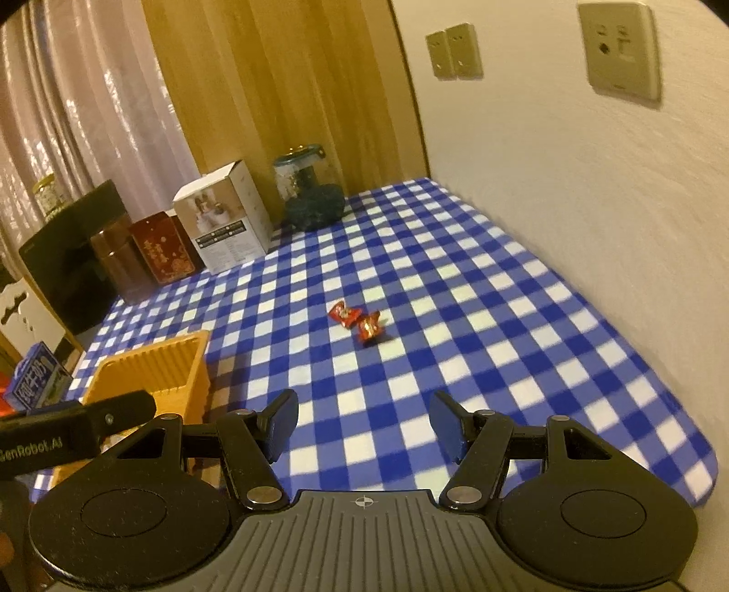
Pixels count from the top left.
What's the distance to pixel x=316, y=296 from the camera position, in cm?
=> Roughly 50.3 cm
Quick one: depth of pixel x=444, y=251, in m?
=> Roughly 0.507 m
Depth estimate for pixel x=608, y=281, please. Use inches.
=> Roughly 12.0 in
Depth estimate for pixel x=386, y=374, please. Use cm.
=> Roughly 35.8 cm
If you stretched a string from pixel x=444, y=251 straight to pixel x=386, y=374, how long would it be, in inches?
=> Roughly 9.4 in
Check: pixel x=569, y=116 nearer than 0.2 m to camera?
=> Nope
